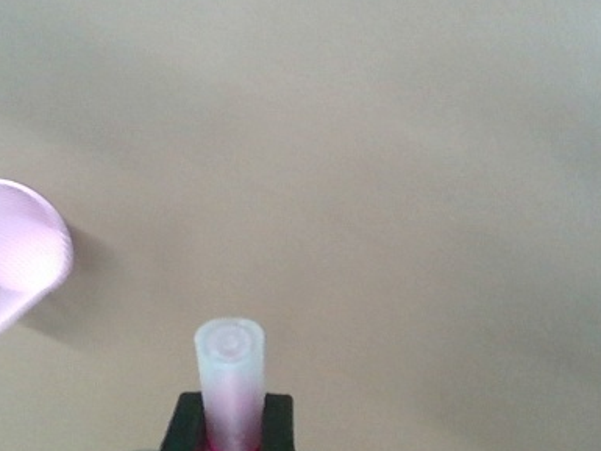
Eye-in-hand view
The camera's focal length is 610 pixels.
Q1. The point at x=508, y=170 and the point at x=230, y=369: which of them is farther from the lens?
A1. The point at x=508, y=170 lies farther out.

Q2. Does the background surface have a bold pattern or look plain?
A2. Plain, with soft shading

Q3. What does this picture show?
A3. A dark gripper holds a marker-like object with a translucent whitish end and some pink lower down, above a plain beige surface with part of a light pink cup-like object at the left edge.

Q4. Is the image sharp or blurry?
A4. Somewhat blurry and grainy

